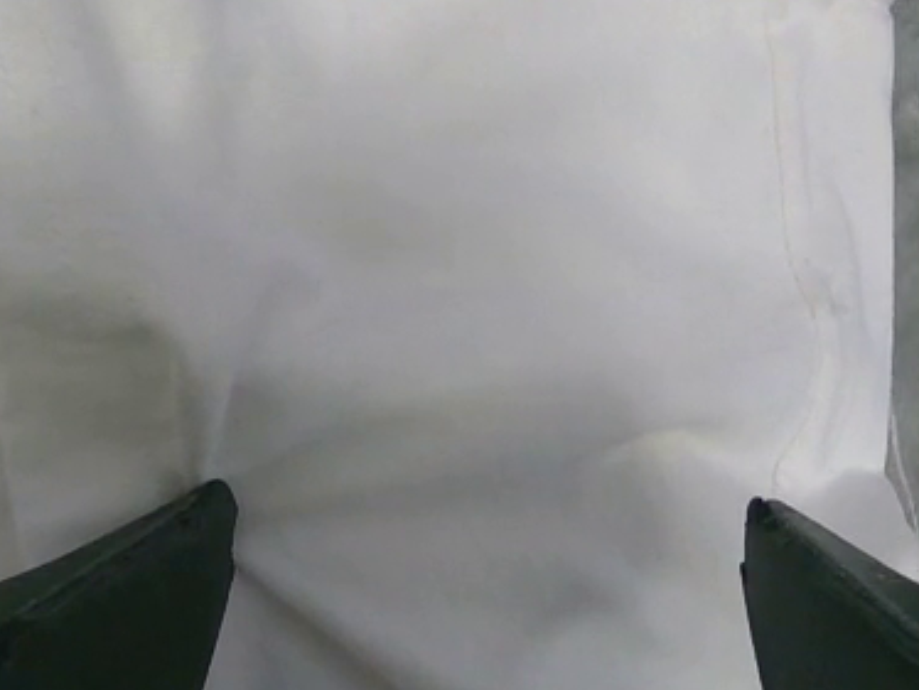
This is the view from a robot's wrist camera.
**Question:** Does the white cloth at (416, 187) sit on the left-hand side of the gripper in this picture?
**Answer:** yes

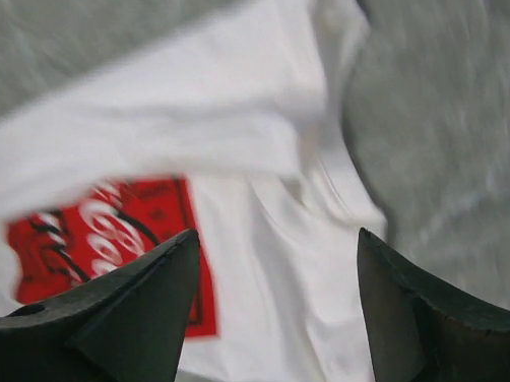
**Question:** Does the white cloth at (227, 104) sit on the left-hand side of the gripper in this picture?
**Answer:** yes

